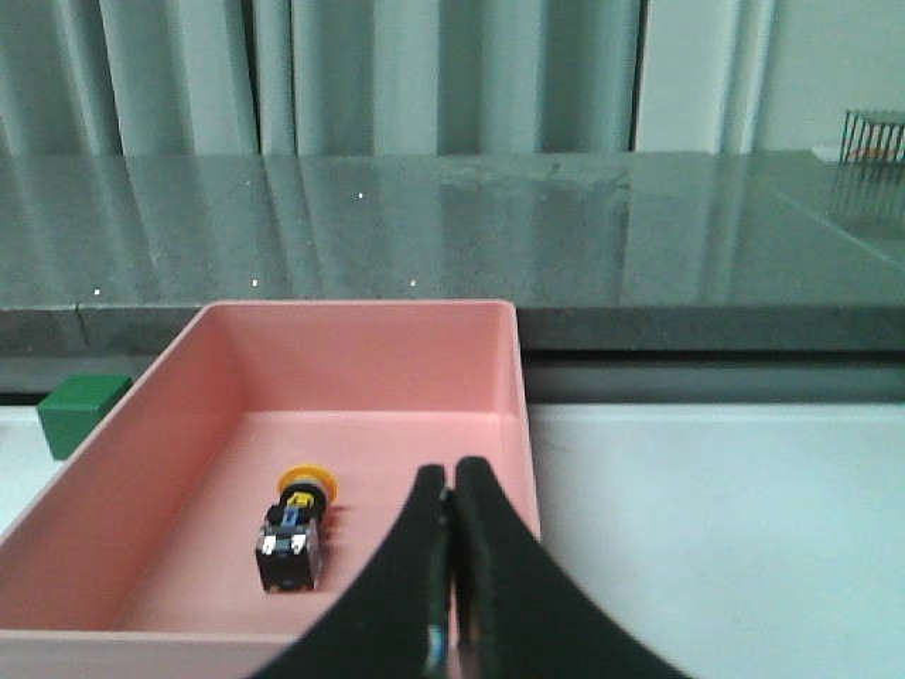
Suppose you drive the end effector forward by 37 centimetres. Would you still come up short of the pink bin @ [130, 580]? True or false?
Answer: false
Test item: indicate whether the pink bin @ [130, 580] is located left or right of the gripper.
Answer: left
